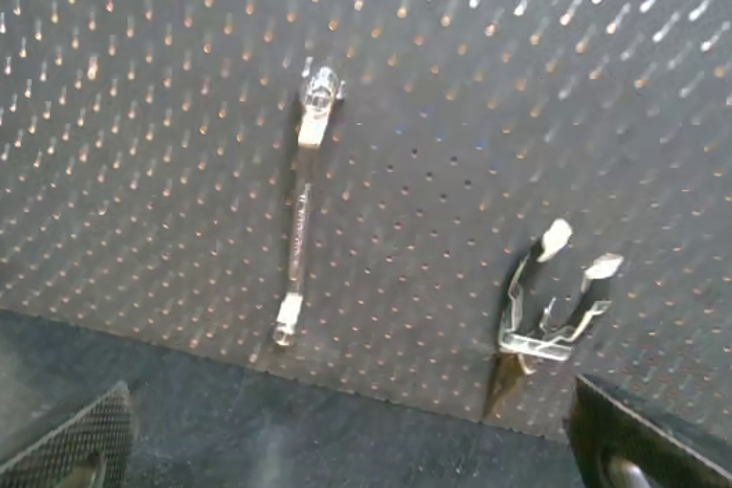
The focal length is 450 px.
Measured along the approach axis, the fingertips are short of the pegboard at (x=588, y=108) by 8.4 inches.
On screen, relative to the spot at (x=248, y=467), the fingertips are higher.
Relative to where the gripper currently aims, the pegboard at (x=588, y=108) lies 5.3 inches right and 1.0 inches up.
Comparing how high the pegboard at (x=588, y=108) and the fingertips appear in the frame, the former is higher.
